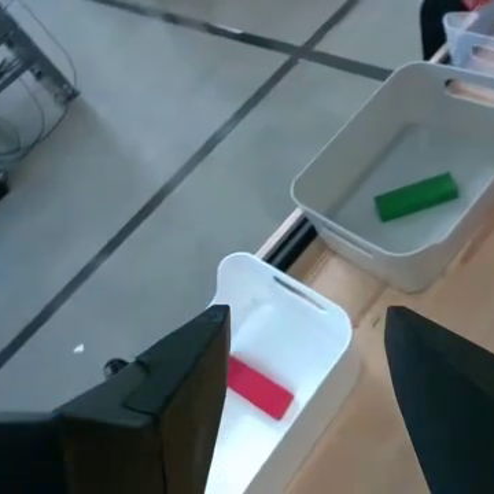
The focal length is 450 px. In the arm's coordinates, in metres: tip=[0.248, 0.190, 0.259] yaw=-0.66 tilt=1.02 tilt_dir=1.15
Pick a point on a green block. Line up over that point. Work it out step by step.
Green block: at (416, 195)
Where the gripper would land: (425, 483)
Offset right in the image ≈ 0.041 m (as if seen from straight overhead; perspective puts the point's pixel left of the landing spot)
Offset up in the image ≈ 0.244 m
Image right, in the arm's axes = (cos(yaw), sin(yaw)) = (cos(-0.66), sin(-0.66)) = (0.790, -0.613)
Image up, in the arm's axes = (-sin(yaw), cos(yaw)) = (0.613, 0.790)
Move = offset right · image right + offset up · image up = 0.041 · (0.790, -0.613) + 0.244 · (0.613, 0.790) = (0.182, 0.168) m
Target = tip + move = (0.248, 0.190) + (0.182, 0.168) = (0.430, 0.358) m
Length of the move = √(0.182² + 0.168²) = 0.248 m
Lined up before the move (within 0.02 m)? 0.248 ≥ 0.02, so no
